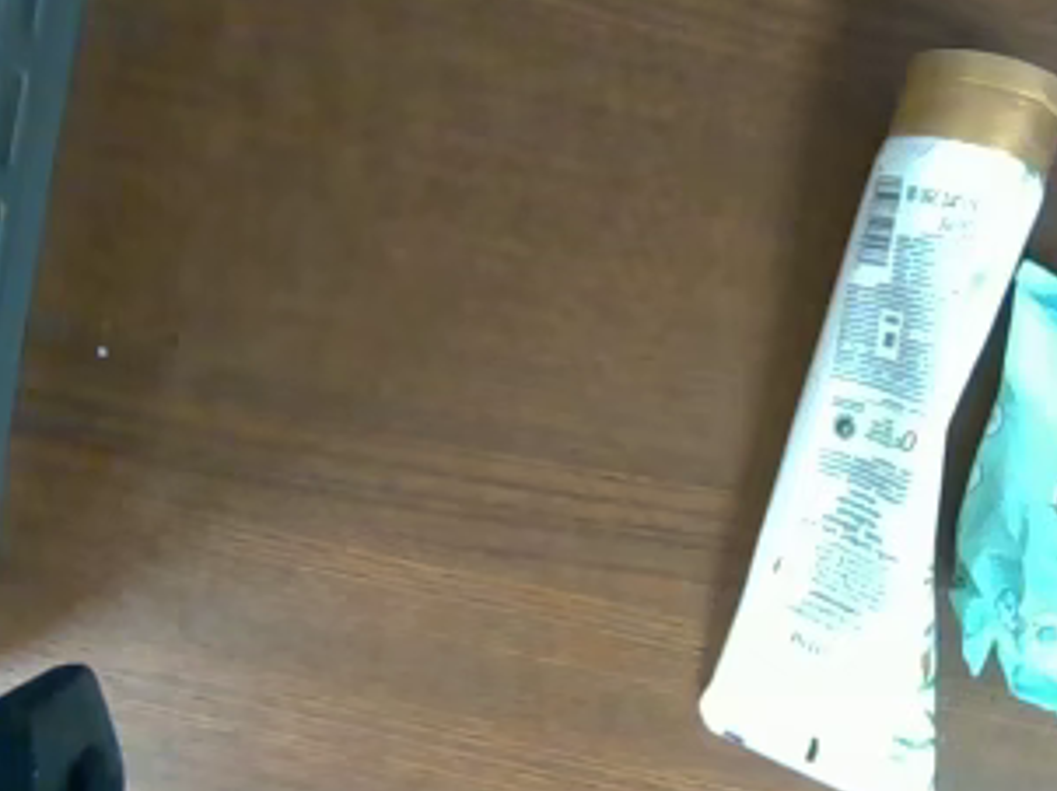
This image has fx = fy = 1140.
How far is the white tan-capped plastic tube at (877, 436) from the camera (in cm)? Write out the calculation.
Real span ≈ 21.1 cm
Edge pixels: (814, 779), (949, 52)
Span in pixels = √((949 − 814)² + (779 − 52)²) = 739 px
Distance = focal length × real span ÷ span in pixels = 1140 × 21.1 ÷ 739 = 32.5 cm
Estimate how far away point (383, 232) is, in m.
0.354
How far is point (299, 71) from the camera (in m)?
0.354
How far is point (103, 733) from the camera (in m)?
0.099
